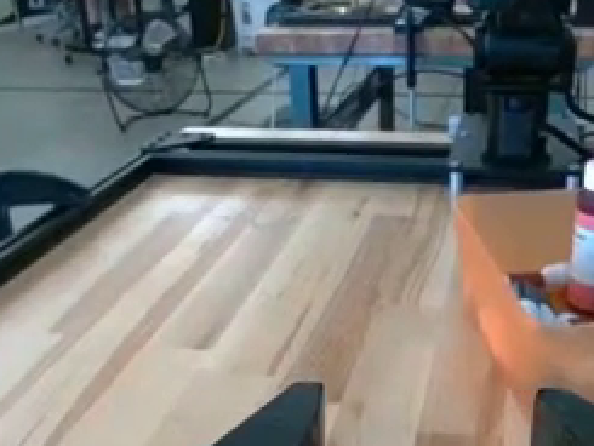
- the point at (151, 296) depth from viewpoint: 55 cm
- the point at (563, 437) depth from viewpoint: 9 cm
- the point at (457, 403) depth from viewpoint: 40 cm
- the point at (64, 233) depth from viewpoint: 67 cm
